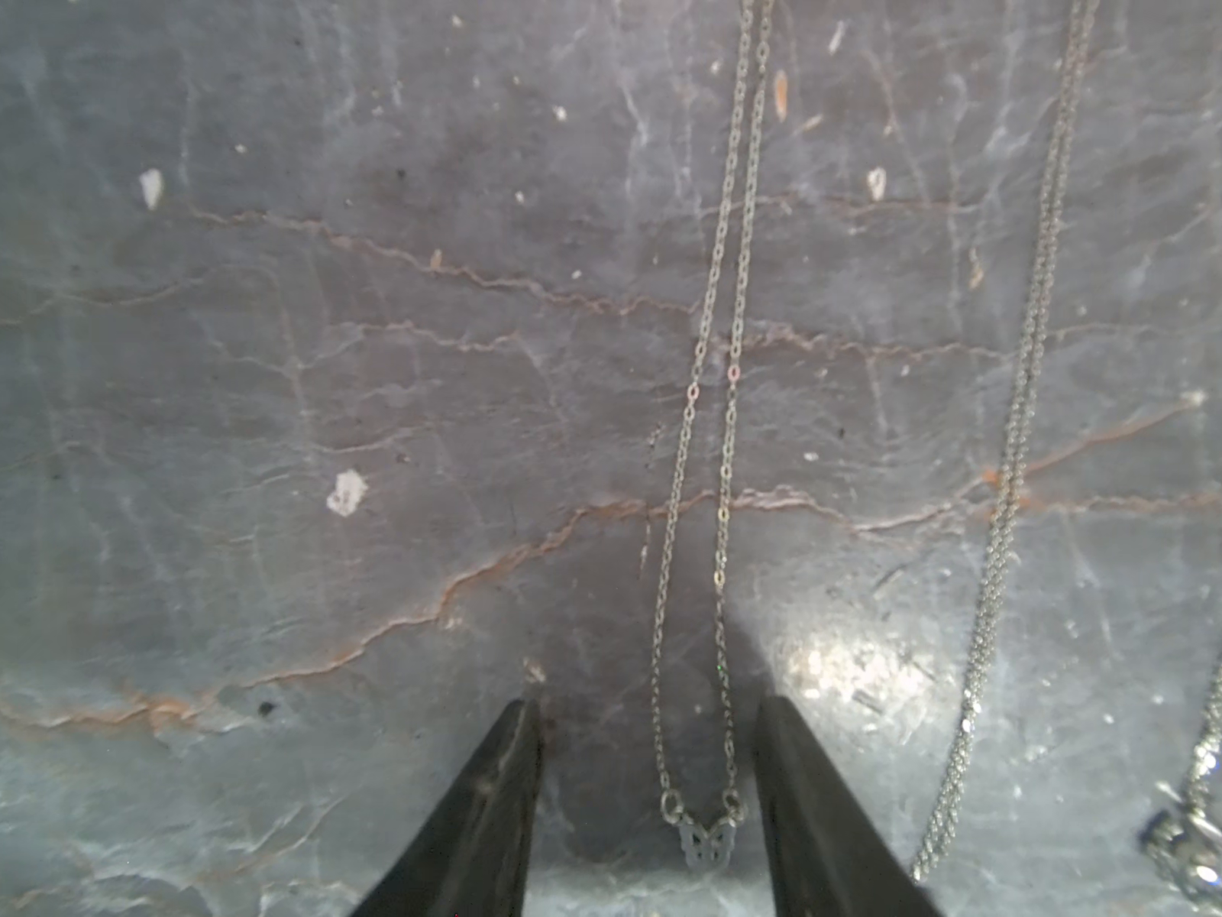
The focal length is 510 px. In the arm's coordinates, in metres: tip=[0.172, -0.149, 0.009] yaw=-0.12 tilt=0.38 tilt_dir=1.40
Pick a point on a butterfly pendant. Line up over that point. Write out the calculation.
Butterfly pendant: at (708, 845)
Going straight down, the gripper lands at: (636, 728)
Offset right in the picture ≈ 0.014 m
Offset up in the picture ≈ -0.022 m
Picture right, in the arm's axes = (cos(yaw), sin(yaw)) = (cos(-0.12), sin(-0.12)) = (0.993, -0.120)
Picture up, in the arm's axes = (-sin(yaw), cos(yaw)) = (0.120, 0.993)
Move = offset right × picture right + offset up × picture up = 0.014 × (0.993, -0.120) + (-0.022) × (0.120, 0.993) = (0.011, -0.024) m
Target = tip + move = (0.172, -0.149) + (0.011, -0.024) = (0.183, -0.173) m
Distance to move = √(0.011² + (-0.024)²) = 0.026 m
Already lined up (within 0.02 m)? 0.026 ≥ 0.02, so no
